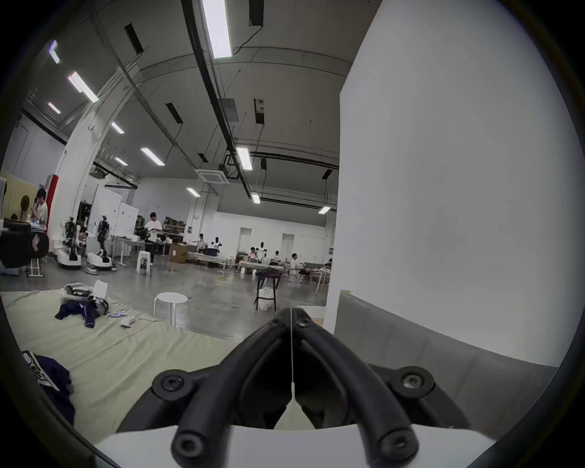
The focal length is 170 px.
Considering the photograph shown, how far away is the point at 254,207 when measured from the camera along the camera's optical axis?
8537 mm

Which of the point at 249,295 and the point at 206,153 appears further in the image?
the point at 206,153

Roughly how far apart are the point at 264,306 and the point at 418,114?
317.2 centimetres

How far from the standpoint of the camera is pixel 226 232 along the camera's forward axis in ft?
26.772

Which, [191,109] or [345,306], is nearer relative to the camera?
[345,306]

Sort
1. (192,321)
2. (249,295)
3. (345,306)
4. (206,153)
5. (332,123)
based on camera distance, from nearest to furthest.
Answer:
(345,306)
(192,321)
(249,295)
(332,123)
(206,153)

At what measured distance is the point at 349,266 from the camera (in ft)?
3.562

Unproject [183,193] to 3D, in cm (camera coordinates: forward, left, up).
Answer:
(837.6, 610.5, 227.3)

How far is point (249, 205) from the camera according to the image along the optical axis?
8529 mm

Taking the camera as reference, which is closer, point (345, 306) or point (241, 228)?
point (345, 306)

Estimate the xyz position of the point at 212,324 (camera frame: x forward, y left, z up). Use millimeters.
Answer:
(1943, 1053, -1196)

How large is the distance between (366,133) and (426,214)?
84.0 cm

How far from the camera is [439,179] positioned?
1.318 feet

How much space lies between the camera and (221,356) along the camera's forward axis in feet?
2.197

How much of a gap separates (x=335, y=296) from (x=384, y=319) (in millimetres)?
733

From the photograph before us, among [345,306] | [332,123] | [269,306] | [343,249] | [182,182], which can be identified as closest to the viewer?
[345,306]

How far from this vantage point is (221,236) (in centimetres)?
808.8

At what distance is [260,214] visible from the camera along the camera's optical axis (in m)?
8.520

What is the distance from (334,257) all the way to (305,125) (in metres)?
5.547

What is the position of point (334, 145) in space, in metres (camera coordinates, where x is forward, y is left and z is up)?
(6.109, -1.646, 3.468)

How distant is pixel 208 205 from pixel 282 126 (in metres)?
5.443

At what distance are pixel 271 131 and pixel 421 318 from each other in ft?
22.524

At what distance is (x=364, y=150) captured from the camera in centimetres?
102.5
